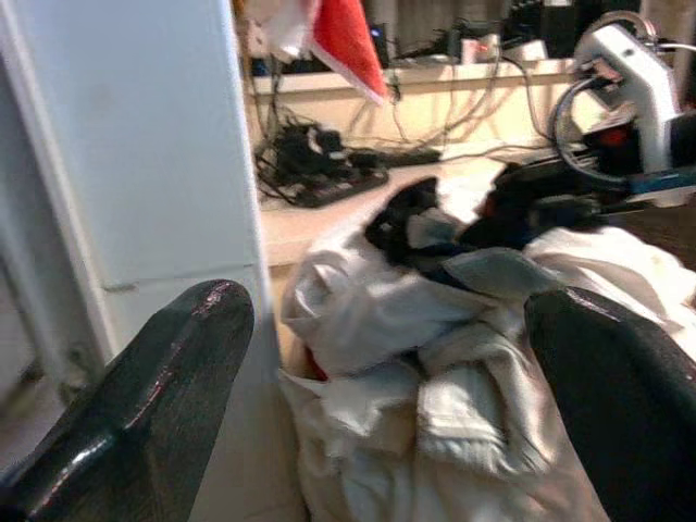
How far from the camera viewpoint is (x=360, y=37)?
405mm

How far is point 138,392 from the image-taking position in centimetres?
6.0

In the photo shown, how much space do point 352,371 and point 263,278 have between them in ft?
0.391

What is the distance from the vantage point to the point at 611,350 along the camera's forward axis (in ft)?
0.240

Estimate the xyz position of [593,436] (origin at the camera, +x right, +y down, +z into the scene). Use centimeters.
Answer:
(4.3, 3.2, 7.9)

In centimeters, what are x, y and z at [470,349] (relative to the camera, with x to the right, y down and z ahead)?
(6.9, 5.4, 26.4)

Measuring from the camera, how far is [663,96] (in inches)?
8.90

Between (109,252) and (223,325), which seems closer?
(223,325)

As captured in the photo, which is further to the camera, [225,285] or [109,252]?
[109,252]

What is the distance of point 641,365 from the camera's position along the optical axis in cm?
6.7

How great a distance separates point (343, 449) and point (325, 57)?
35.2 centimetres

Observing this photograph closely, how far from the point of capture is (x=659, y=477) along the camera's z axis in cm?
6.3

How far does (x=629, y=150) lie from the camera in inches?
9.54

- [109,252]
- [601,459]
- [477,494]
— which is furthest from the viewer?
[109,252]

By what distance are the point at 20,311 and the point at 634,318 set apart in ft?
1.245

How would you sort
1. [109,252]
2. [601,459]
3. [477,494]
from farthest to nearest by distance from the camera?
[109,252], [477,494], [601,459]

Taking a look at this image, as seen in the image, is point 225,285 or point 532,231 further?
point 532,231

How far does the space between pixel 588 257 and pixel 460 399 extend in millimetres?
136

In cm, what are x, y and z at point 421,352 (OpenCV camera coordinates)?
(4.2, 5.9, 28.0)

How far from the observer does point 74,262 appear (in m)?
0.327

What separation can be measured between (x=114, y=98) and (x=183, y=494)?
30.1 centimetres

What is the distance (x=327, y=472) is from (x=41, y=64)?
321 millimetres

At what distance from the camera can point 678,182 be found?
23.1 centimetres
